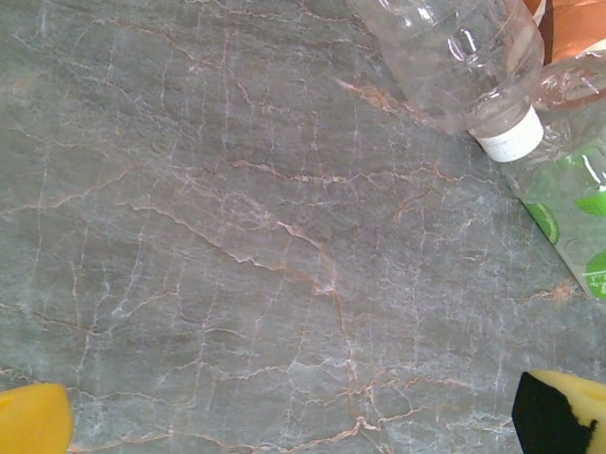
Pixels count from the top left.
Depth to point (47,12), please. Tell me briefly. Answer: About 177 mm from the camera.
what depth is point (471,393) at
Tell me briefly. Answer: Roughly 245 mm from the viewpoint.
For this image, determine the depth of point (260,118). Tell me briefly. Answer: Somewhere near 210 mm.
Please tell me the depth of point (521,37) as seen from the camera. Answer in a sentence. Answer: The depth is 201 mm.
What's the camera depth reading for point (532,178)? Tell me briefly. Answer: Roughly 242 mm.
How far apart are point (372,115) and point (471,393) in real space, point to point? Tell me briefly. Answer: About 157 mm.
